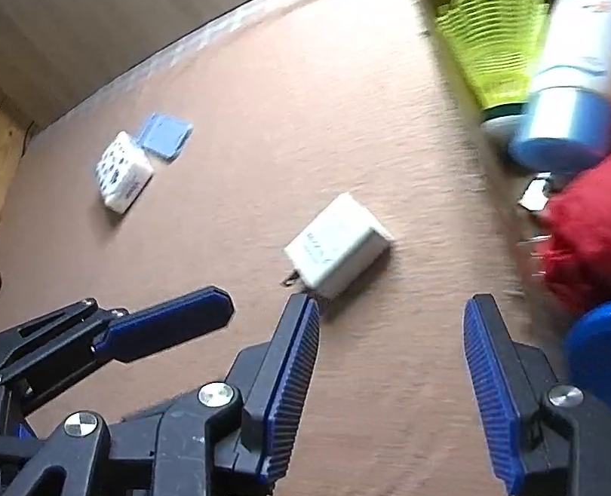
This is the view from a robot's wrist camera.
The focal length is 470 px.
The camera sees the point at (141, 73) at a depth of 552 millimetres.
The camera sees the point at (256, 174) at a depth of 335 millimetres.
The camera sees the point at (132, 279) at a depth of 389 millimetres.
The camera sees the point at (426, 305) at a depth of 225 millimetres.
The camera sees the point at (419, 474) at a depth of 198 millimetres.
